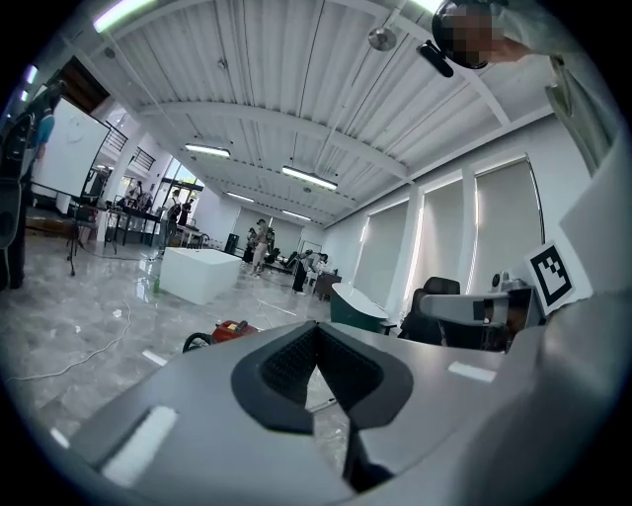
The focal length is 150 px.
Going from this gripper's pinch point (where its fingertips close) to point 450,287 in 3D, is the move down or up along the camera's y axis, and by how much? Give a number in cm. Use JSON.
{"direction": "down", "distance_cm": 28.7}

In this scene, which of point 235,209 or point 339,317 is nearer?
point 339,317

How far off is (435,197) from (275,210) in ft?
15.62

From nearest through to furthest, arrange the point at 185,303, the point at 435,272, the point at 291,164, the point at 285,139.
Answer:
the point at 185,303 < the point at 435,272 < the point at 285,139 < the point at 291,164

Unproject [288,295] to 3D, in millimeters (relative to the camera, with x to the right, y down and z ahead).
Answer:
(-616, 1105, 3508)

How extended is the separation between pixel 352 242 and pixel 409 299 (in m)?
2.52

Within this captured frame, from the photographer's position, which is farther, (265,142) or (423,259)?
(265,142)

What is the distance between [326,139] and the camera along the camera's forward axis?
1890 millimetres

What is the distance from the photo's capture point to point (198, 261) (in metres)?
1.58

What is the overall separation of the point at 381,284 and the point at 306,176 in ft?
8.62

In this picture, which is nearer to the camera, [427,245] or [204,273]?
[204,273]

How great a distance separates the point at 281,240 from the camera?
532.9 cm

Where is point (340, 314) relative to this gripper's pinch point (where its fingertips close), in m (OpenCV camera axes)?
(0.392, 0.945, 2.040)

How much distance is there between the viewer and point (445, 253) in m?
1.59

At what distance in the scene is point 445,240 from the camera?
1.62m

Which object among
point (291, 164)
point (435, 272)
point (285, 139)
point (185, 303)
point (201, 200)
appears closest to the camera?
point (185, 303)

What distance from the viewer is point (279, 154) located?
9.322 feet

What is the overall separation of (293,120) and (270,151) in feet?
4.06

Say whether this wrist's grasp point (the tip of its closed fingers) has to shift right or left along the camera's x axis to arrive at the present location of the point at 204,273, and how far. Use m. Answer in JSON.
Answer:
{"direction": "left", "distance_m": 1.361}

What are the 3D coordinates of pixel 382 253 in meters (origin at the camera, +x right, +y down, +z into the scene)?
(1.425, 0.077, 2.924)

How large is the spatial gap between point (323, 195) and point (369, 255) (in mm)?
1994

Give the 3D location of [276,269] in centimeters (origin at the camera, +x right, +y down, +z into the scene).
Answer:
(-147.3, 77.7, 576.9)

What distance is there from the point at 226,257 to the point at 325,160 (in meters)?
2.69

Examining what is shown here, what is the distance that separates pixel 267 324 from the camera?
1.78 metres

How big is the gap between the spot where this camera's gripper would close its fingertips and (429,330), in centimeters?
152.5

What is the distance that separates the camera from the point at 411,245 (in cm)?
204.4

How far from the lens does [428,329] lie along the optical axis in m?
1.04
